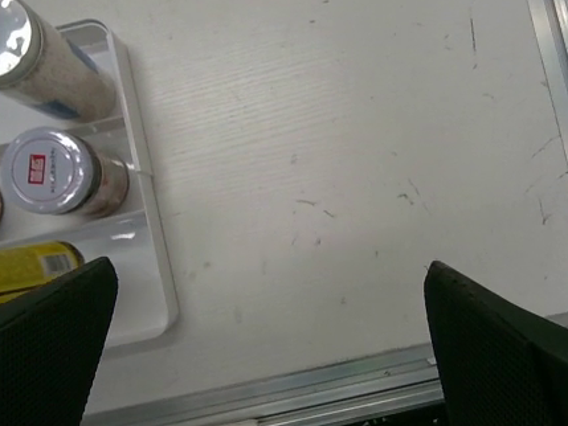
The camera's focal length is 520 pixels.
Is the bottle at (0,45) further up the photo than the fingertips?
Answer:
Yes.
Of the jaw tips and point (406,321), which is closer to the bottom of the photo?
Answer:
Point (406,321).
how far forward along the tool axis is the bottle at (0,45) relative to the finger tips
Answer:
19.1 cm.
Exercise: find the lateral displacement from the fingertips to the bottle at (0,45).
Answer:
Left 16.9 cm.
